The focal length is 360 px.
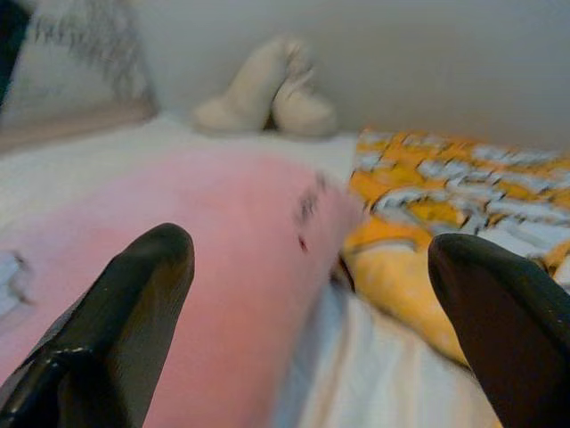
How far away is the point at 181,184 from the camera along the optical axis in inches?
11.06

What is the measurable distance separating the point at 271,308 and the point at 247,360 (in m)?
0.04

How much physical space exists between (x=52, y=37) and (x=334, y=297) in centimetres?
105.6

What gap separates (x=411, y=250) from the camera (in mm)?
397

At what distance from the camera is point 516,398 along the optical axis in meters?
0.07

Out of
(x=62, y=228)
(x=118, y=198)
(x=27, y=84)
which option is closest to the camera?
(x=62, y=228)

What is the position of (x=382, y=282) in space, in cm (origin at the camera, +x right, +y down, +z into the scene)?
(9.8, 6.8, 35.3)

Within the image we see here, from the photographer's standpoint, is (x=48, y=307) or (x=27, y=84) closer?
(x=48, y=307)

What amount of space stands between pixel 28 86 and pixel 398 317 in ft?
3.37

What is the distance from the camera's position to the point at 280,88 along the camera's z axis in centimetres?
112.2

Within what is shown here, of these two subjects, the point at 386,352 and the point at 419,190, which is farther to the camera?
the point at 419,190

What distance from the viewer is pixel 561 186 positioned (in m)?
0.71

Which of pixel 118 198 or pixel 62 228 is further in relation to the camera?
pixel 118 198

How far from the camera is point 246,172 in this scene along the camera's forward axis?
0.31m

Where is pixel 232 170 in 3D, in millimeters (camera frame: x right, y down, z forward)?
(-44, -36, 312)

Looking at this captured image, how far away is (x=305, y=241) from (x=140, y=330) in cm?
20.9

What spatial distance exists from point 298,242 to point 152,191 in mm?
114

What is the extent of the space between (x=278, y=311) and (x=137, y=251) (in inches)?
5.76

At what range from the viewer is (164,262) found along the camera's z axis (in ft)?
0.27

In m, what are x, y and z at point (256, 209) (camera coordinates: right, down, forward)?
(-0.020, -0.002, 0.267)

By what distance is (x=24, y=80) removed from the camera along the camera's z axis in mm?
894

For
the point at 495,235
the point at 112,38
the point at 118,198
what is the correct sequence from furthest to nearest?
1. the point at 112,38
2. the point at 495,235
3. the point at 118,198

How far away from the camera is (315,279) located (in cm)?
26.3
